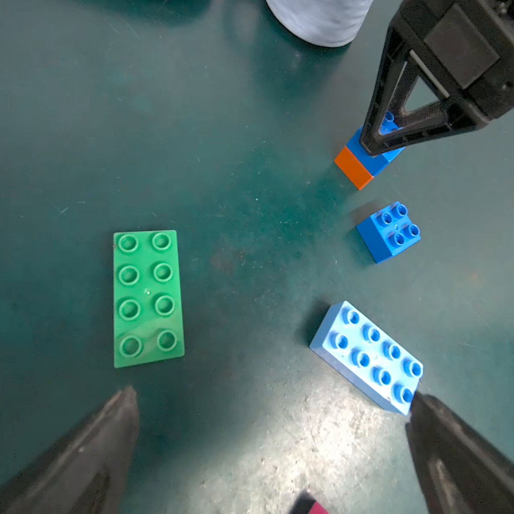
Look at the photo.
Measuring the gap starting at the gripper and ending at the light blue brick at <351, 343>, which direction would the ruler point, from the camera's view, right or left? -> right
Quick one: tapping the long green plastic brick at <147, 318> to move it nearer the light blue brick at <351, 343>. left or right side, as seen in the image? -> left
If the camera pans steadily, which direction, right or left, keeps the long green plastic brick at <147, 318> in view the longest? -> left
